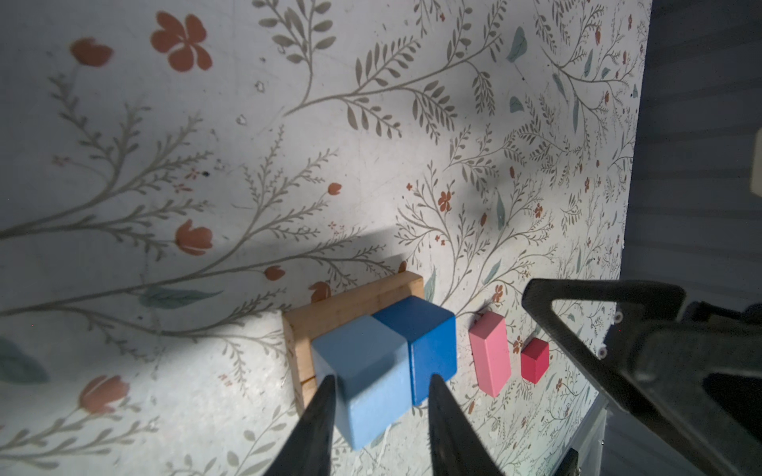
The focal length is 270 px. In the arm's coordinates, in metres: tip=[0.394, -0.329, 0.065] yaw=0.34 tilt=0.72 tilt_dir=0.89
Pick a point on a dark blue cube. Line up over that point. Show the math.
Dark blue cube: pixel (431, 335)
Where the gripper would land: (371, 385)
Offset right in the picture: about 0.032 m
Offset up in the picture: about 0.009 m
Picture right, in the arm's axes = (cos(yaw), sin(yaw)) = (cos(0.34), sin(0.34)) = (0.943, 0.333)
Picture up, in the arm's axes = (-sin(yaw), cos(yaw)) = (-0.333, 0.943)
Move = offset right * picture right + offset up * picture up = 0.032 * (0.943, 0.333) + 0.009 * (-0.333, 0.943) = (0.027, 0.019) m
Goal = tip + move = (0.394, -0.329) + (0.027, 0.019) = (0.421, -0.310) m
Length of the move = sqrt(0.027^2 + 0.019^2) = 0.033 m
Lined up already (within 0.02 m)? 0.033 >= 0.02, so no
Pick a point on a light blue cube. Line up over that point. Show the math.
Light blue cube: pixel (362, 358)
Where the gripper would land: (371, 385)
Offset right in the picture: about 0.000 m
Offset up in the picture: about 0.009 m
Picture right, in the arm's axes = (cos(yaw), sin(yaw)) = (cos(0.34), sin(0.34)) = (0.943, 0.333)
Picture up, in the arm's axes = (-sin(yaw), cos(yaw)) = (-0.333, 0.943)
Move = offset right * picture right + offset up * picture up = 0.000 * (0.943, 0.333) + 0.009 * (-0.333, 0.943) = (-0.003, 0.008) m
Goal = tip + move = (0.394, -0.329) + (-0.003, 0.008) = (0.391, -0.321) m
Length of the move = sqrt((-0.003)^2 + 0.008^2) = 0.009 m
Lined up already (within 0.02 m)? 0.009 < 0.02, so yes
